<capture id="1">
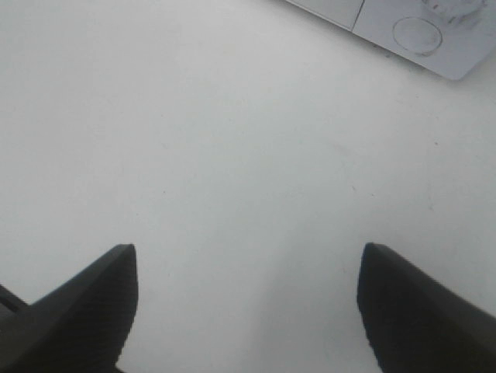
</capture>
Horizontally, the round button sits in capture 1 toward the right.
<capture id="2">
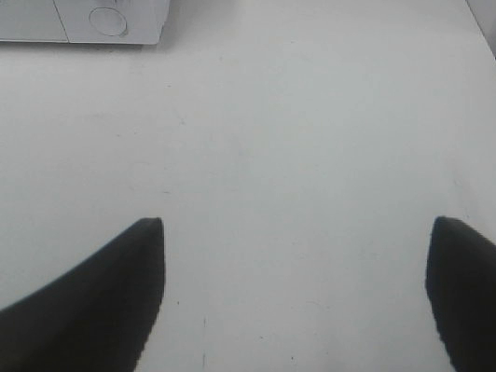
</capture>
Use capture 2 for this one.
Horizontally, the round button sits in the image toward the left.
